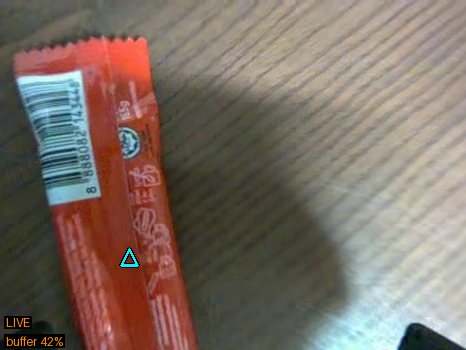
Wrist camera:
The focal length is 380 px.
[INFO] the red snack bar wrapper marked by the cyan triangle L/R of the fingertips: left
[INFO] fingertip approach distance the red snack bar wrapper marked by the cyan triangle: 9 millimeters
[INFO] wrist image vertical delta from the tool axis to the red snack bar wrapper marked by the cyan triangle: up by 20 millimeters
